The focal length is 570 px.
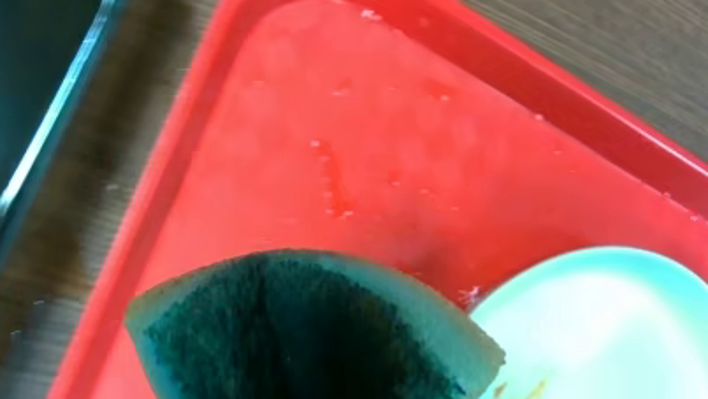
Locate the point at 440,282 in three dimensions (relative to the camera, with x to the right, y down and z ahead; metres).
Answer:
(0.034, 0.033, 0.230)

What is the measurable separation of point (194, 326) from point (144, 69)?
5.60 inches

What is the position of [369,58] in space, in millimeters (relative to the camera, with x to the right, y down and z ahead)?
(5, -52, 217)

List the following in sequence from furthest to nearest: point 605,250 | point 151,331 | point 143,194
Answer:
point 605,250, point 143,194, point 151,331

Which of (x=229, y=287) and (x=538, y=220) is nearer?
(x=229, y=287)

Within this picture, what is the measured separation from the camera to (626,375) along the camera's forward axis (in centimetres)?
26.2

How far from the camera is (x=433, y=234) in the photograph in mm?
228

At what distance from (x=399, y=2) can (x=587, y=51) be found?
0.095m

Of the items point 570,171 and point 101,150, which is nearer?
point 101,150

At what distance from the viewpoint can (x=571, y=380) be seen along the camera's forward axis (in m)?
0.252

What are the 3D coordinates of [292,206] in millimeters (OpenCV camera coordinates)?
(-23, 3, 207)

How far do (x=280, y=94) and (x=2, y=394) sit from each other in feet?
0.454

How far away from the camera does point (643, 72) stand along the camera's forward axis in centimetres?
26.8

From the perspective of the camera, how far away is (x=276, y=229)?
0.205m

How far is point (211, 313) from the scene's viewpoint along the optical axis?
0.236ft

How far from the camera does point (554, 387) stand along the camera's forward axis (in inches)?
9.80

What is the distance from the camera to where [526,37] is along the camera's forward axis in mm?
245

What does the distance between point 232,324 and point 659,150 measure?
9.24 inches

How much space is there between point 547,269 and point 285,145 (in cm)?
12.0

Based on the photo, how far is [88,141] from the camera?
0.183 m

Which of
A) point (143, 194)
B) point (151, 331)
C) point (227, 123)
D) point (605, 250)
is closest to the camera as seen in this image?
point (151, 331)

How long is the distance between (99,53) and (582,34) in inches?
7.65
